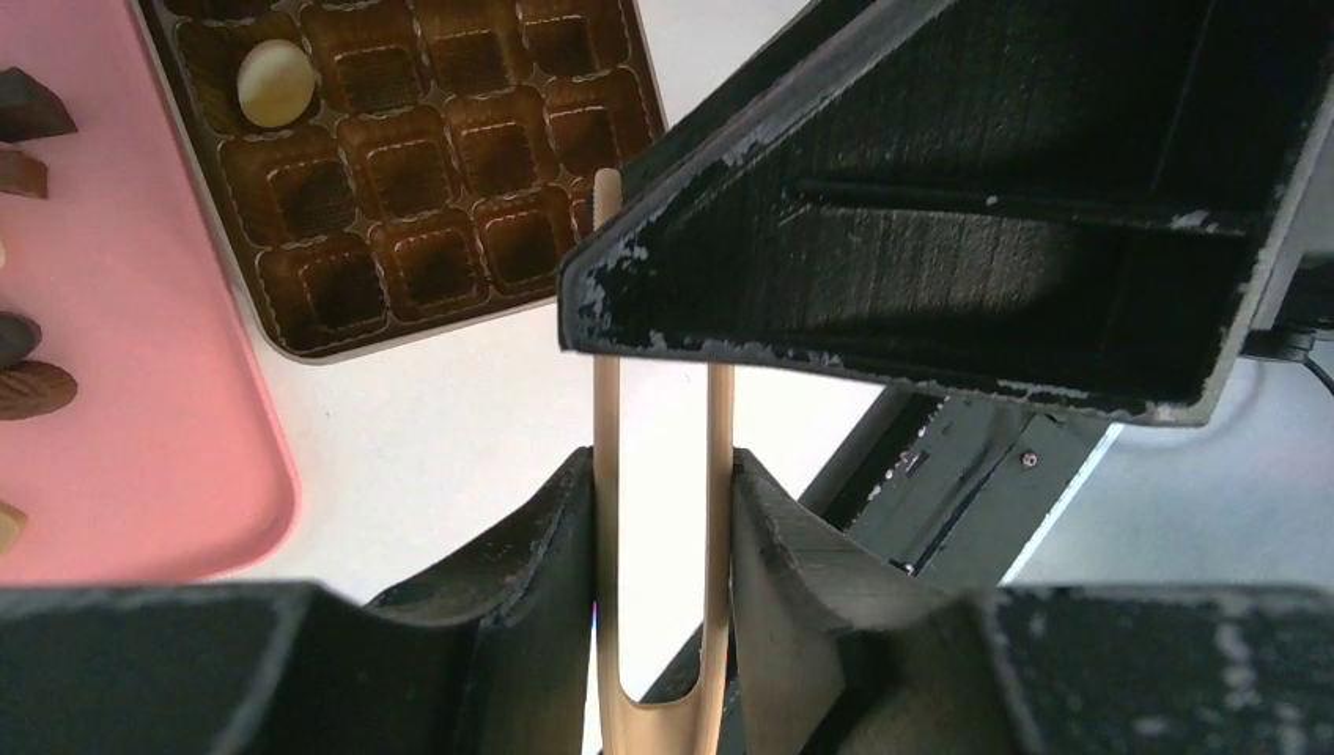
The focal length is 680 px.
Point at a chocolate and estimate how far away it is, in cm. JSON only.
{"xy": [40, 389], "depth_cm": 27.8}
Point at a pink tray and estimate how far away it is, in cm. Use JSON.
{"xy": [145, 475], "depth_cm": 30.3}
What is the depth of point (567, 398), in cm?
35.5
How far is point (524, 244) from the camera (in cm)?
29.5
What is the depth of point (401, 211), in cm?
28.0
